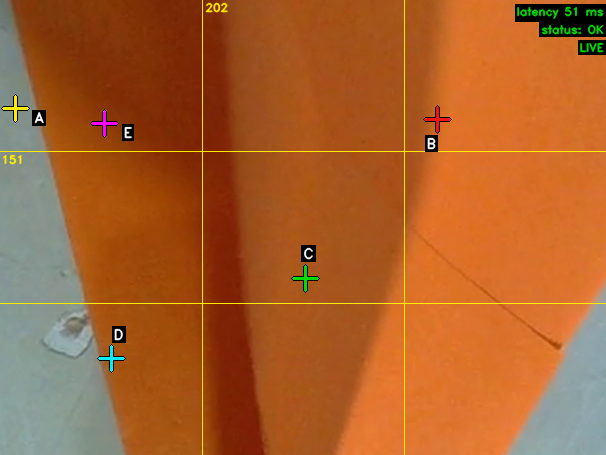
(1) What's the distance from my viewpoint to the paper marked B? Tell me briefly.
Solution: Approximately 11 cm.
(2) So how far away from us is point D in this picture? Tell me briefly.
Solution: Looks like 10 cm.
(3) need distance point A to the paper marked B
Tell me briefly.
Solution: Just about 6 cm.
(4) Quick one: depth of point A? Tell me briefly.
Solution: It's roughly 10 cm from the lens.
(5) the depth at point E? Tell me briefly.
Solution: Roughly 10 cm.
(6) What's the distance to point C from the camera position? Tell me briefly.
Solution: About 11 cm from the camera.
